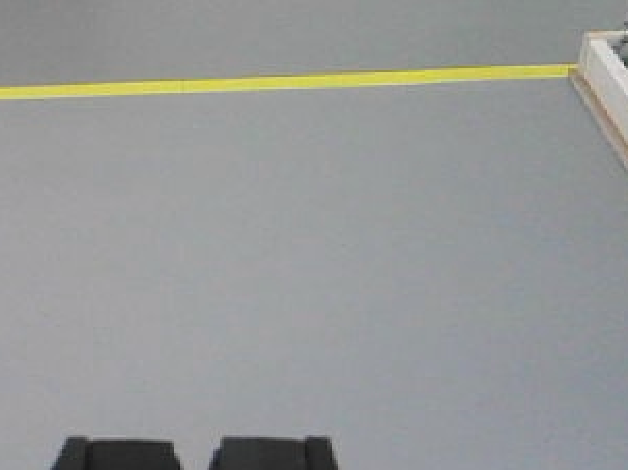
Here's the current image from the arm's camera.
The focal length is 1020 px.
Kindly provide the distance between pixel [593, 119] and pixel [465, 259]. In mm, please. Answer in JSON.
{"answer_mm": 503}
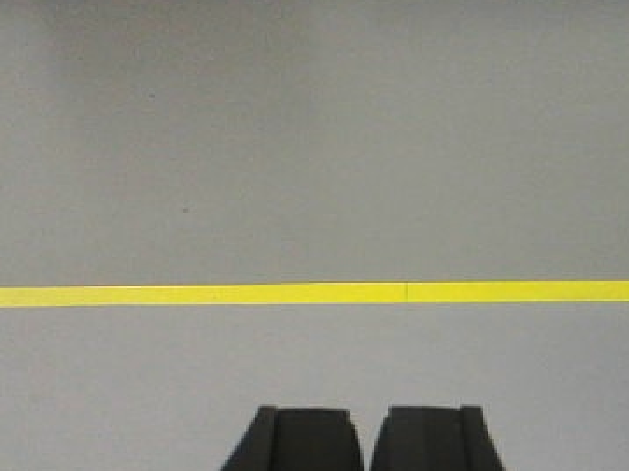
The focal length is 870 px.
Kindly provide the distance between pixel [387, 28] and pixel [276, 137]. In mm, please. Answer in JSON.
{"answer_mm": 647}
